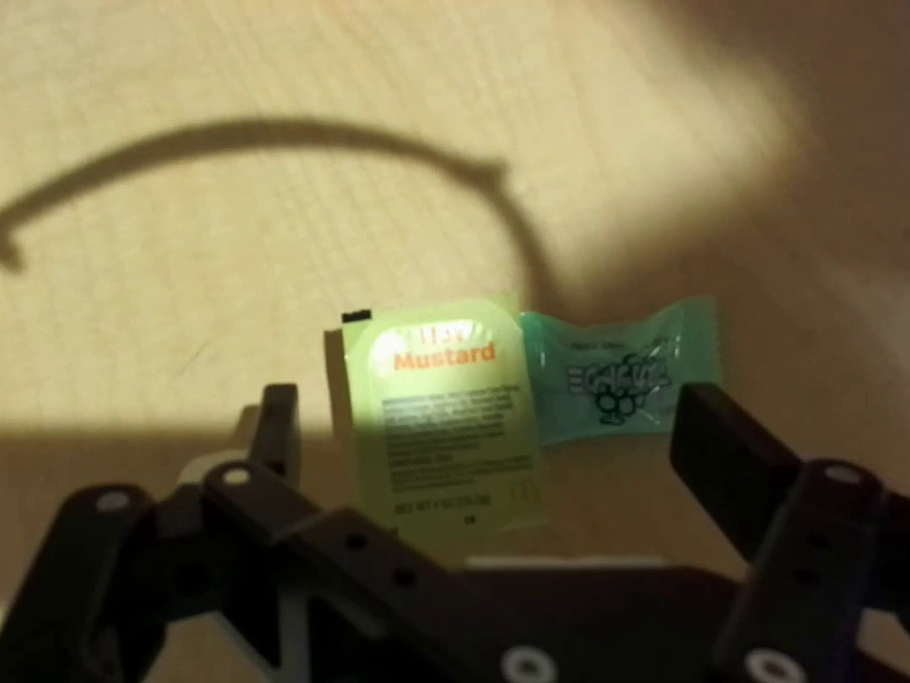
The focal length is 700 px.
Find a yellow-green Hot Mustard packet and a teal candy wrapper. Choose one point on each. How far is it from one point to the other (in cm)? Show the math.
Yellow-green Hot Mustard packet: at (435, 359), depth ≈ 18.0 cm
Teal candy wrapper: at (611, 371), depth ≈ 19.1 cm
Difference in the image plane ≈ 5.0 cm
Depth difference = 19.1 − 18.0 = 1.1 cm
Distance = √(difference in the image plane² + depth difference²) = √(5.0² + 1.1²) = 5.1 cm
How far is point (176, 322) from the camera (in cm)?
20.1
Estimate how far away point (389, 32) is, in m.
0.224
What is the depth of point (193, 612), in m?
0.115
